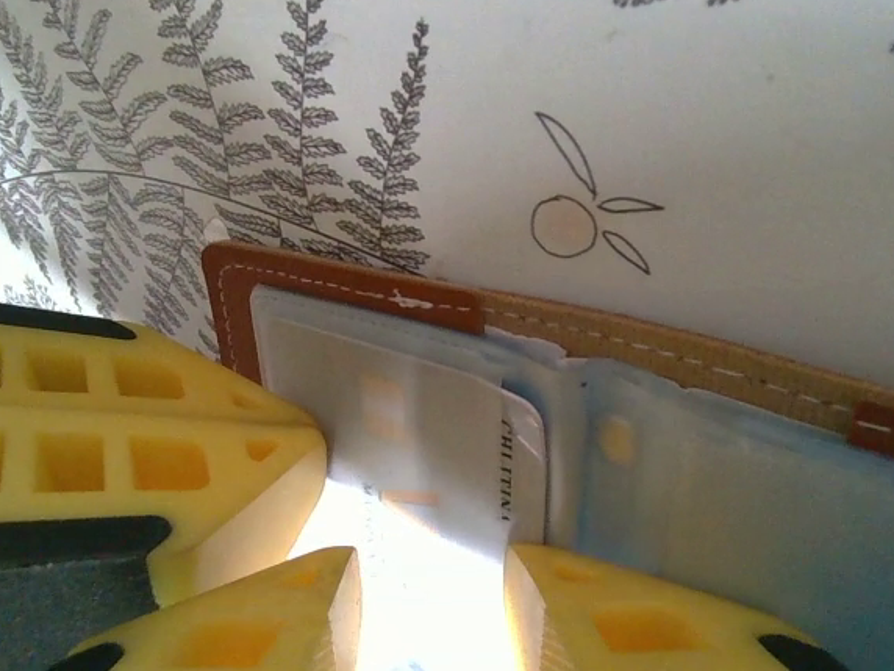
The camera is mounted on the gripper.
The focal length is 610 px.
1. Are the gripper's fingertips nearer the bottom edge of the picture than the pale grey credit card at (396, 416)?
Yes.
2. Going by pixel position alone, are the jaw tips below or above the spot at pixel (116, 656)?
In the image, the jaw tips are above the spot at pixel (116, 656).
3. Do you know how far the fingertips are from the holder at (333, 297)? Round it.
2 in, roughly.
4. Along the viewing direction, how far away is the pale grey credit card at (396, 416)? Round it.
The pale grey credit card at (396, 416) sits about 4 in away.
